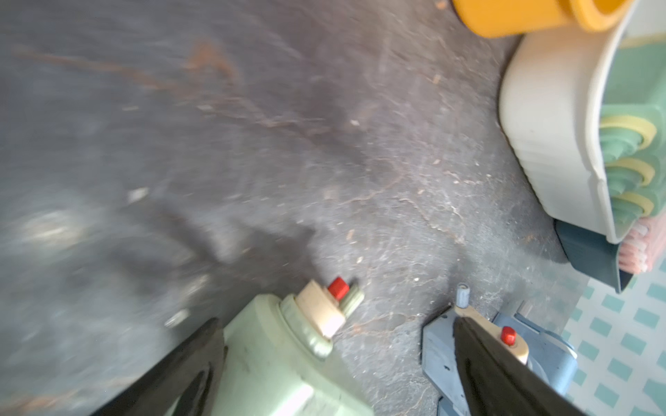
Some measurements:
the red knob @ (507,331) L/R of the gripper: Right.
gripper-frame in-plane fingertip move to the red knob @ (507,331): Right: 5 in / down: 3 in.
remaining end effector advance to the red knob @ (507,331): 2 in.
